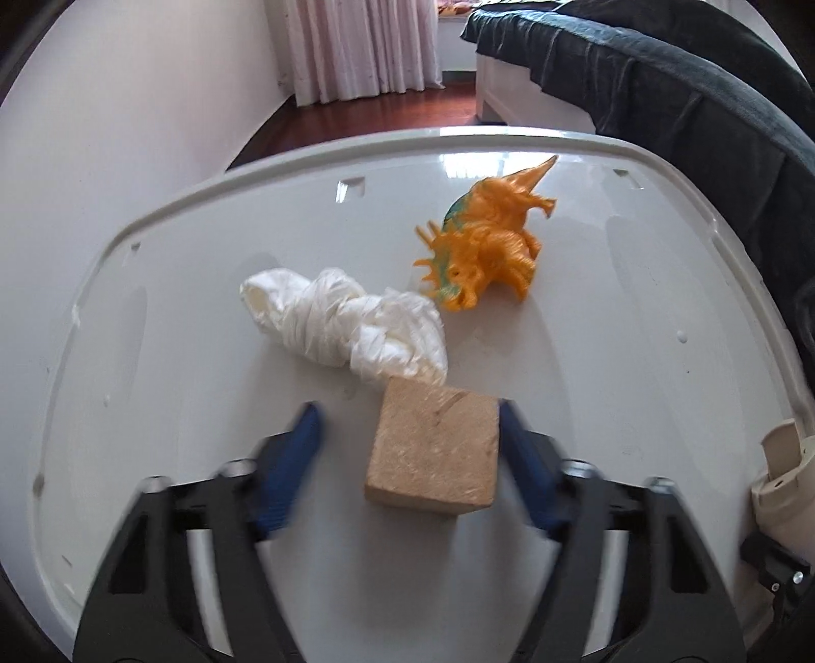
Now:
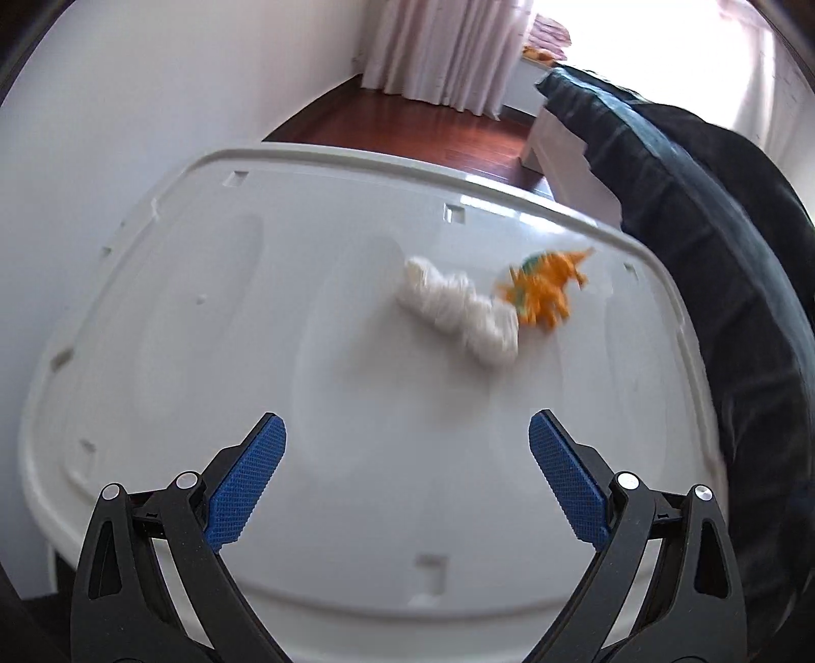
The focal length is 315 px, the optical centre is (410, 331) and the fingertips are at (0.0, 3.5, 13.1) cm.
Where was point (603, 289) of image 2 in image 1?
[597, 211]
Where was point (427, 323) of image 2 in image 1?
[308, 360]
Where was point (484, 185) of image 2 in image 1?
[386, 141]
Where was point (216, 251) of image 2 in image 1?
[113, 338]
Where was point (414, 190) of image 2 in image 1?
[302, 183]
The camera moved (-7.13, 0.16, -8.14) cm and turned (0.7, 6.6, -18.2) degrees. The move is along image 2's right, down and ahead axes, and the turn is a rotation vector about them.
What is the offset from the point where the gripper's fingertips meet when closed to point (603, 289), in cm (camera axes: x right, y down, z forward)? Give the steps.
Same point in image 1: (597, 211)
Lens distortion: too large to triangulate
Depth by eye: about 27.1 cm
Right of the camera: about 19.4 cm
Down from the camera: about -4.2 cm
Offset = (right, down, depth) - fingertips = (19.4, -4.2, 27.1) - (0.0, 3.5, 13.1) = (19.4, -7.7, 14.0) cm
Between the fingers? no
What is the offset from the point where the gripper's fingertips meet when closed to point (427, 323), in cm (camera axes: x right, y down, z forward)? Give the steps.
Same point in image 1: (308, 360)
Lens distortion: small
Corrected for the turn = (308, 360) rotated by (-0.7, -6.6, 18.2) degrees = (262, 324)
Disparity in x = 262 - 427 = -165 px
Pixels from centre = 262 - 410 = -148 px
Depth = (focal length * move right - pixels from centre * move ahead) / disparity = (315 * (-7.13) - (-148) * (-8.14)) / (-165) = (-2245.95 - 1204.72) / (-165) = -3450.67 / (-165) = 20.9 cm
Right of the camera = (x - centre x) * depth / focal length = (427 - 410) * 20.9 / 315 = 1.1 cm
Down from the camera = (y - centre y) * depth / focal length = (323 - 331) * 20.9 / 315 = -0.5 cm
Offset = (right, down, depth) - fingertips = (1.1, -0.5, 20.9) - (0.0, 3.5, 13.1) = (1.1, -4.0, 7.8) cm
Between the fingers? no
